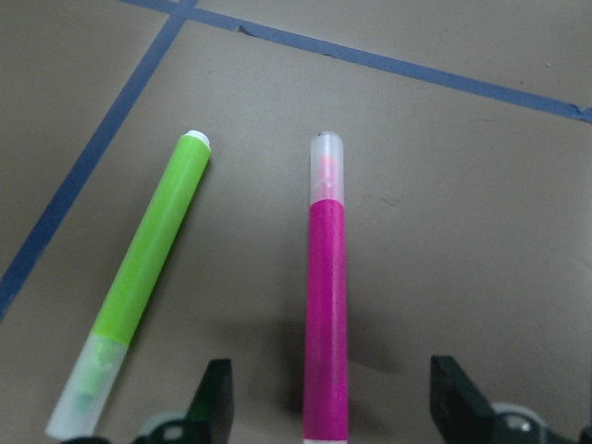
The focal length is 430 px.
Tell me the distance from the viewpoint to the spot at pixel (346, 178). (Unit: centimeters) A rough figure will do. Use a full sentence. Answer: The spot at pixel (346, 178) appears at a camera distance of 21 centimeters.
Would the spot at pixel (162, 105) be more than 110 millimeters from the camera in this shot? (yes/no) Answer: Yes
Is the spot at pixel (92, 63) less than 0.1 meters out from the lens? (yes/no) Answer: No
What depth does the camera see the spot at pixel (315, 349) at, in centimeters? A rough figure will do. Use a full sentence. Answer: From the lens, the spot at pixel (315, 349) is about 16 centimeters away.
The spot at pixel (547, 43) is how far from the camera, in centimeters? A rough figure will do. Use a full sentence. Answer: Relative to the camera, the spot at pixel (547, 43) sits at a depth of 25 centimeters.
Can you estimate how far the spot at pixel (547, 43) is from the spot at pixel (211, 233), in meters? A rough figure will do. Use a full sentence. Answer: The spot at pixel (211, 233) and the spot at pixel (547, 43) sit about 0.22 meters from each other.
